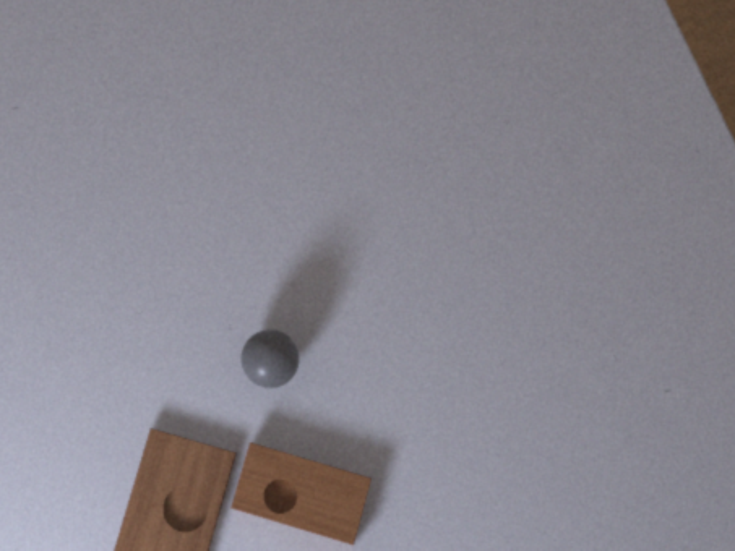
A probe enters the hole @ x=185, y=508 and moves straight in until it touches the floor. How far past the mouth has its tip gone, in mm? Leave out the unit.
5
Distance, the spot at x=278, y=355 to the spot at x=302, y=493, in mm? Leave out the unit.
86
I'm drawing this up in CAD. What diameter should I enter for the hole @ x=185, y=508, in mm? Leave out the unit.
28
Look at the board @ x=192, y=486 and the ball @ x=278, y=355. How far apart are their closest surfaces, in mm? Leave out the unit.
43
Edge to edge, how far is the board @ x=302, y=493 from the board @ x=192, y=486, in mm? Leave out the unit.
7
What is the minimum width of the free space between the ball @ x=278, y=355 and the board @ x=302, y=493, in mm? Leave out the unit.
34
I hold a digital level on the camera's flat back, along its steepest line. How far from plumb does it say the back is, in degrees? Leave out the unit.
80
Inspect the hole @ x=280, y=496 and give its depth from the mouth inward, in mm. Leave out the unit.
8
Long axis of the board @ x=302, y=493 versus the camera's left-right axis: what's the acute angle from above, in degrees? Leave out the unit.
15
